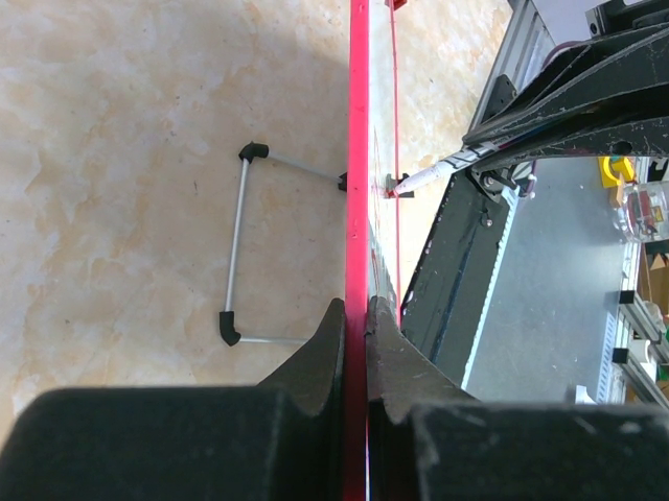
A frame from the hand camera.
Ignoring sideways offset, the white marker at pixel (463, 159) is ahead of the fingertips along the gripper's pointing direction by twelve centimetres.
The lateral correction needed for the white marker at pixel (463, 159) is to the right.
